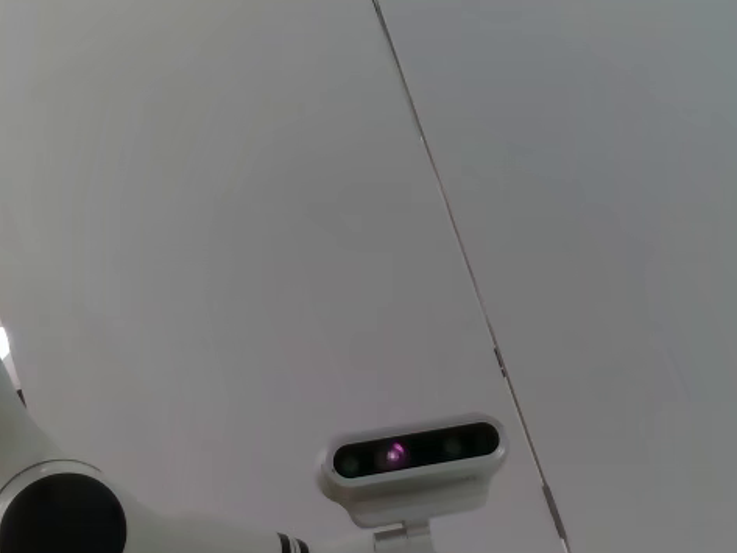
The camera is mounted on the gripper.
[request] Estimate the distance between the camera and the surface at (396, 225). [cm] Just the number.
[reply] 80.8
[request] Please give distance of the surface at (701, 525) from the surface at (74, 147). [cm] Just the number.
[reply] 62.1
[request] Estimate how far the surface at (638, 2) lies from the surface at (547, 332) in the physical scene. [cm] Just the number.
[reply] 29.2
